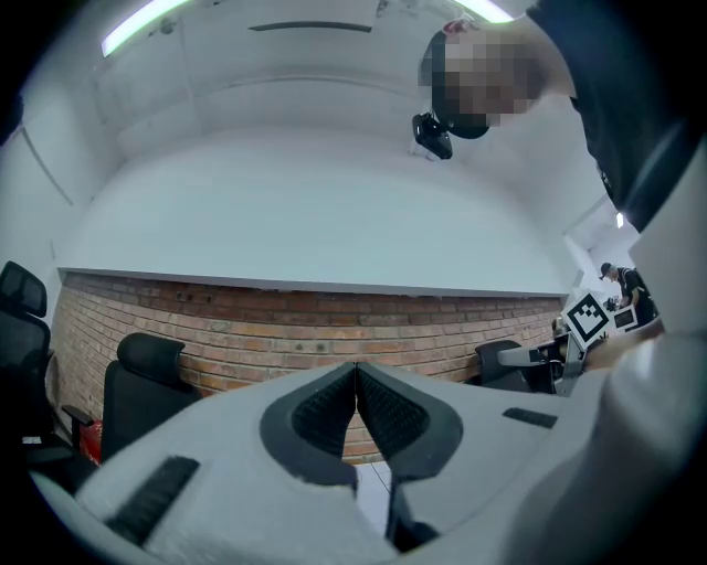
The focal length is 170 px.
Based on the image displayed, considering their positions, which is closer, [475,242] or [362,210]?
[362,210]

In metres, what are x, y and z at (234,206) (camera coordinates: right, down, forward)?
(-0.610, -0.386, 0.707)

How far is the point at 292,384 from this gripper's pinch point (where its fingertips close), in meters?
0.053

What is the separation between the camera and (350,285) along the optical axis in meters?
0.643

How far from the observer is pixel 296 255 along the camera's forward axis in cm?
64.5

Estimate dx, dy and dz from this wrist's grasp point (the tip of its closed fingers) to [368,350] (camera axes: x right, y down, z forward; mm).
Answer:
(54, 237, 561)

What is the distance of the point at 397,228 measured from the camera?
812 mm

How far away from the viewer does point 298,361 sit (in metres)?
0.604

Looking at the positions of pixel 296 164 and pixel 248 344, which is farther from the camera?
pixel 296 164

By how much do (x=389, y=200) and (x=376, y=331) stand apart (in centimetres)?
73.9

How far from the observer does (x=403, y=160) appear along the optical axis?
4.012ft

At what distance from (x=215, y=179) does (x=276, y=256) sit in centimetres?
81.5

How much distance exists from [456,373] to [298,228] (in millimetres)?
1017

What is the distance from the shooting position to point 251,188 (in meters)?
0.782

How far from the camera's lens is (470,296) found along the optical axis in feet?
2.637

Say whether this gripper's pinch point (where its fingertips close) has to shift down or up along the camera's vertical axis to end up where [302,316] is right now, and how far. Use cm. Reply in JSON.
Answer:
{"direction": "down", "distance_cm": 9.4}

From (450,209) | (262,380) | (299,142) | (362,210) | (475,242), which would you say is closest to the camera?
(262,380)

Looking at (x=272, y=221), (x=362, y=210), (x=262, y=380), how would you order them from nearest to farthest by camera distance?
(x=262, y=380) < (x=272, y=221) < (x=362, y=210)

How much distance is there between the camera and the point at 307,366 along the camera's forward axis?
1.971 ft

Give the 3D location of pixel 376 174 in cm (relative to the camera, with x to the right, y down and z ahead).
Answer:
(15.4, -73.6, 102.3)

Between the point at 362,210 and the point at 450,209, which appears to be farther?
the point at 450,209

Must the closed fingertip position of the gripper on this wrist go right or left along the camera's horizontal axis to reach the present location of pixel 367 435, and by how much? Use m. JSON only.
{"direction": "right", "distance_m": 0.045}

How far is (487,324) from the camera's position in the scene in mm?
830

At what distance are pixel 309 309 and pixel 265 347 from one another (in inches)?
9.49

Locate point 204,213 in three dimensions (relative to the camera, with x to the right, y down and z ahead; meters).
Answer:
(-0.776, -0.358, 0.662)

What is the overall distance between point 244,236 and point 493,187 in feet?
8.185

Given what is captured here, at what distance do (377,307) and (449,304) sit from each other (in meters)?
0.424
